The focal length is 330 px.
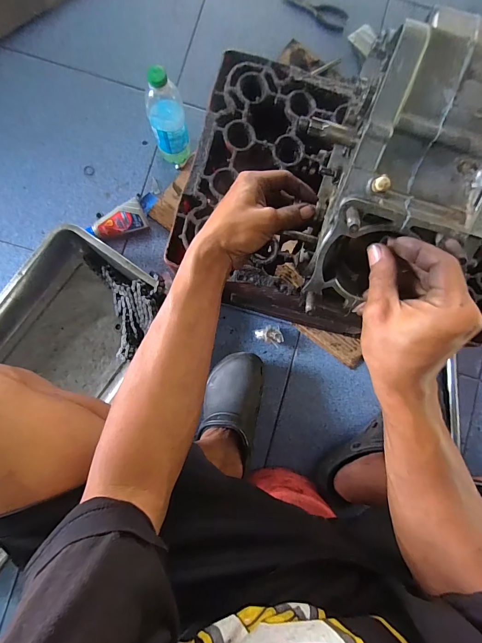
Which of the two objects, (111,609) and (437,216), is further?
(437,216)

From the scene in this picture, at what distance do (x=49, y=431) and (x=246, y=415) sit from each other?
1.180 feet

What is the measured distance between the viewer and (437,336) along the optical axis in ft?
0.736

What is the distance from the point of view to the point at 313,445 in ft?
2.214

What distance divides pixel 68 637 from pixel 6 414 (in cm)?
16.4

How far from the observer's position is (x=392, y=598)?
29.9 cm

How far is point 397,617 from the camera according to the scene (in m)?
0.279

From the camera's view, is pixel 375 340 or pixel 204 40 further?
pixel 204 40

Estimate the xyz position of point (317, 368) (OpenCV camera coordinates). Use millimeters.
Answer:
(160, 99, 684)

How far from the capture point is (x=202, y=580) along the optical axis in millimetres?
334

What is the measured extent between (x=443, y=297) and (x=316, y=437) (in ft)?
1.710

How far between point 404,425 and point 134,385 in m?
0.225

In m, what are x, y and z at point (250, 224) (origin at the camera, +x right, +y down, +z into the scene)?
(0.009, -0.091, 0.306)

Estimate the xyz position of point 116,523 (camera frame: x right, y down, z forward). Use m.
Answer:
(-0.089, 0.144, 0.234)

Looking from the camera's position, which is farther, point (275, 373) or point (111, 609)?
point (275, 373)

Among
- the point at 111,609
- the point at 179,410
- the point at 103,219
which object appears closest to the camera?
the point at 111,609

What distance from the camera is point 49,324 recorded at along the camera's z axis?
2.185 feet

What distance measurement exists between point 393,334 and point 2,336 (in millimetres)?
692

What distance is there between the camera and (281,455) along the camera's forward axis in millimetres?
666

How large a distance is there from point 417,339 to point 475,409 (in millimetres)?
622

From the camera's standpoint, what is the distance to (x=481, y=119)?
0.263 m

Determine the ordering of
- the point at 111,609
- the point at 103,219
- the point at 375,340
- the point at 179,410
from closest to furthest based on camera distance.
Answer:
1. the point at 111,609
2. the point at 375,340
3. the point at 179,410
4. the point at 103,219

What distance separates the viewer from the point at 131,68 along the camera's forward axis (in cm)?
70.5
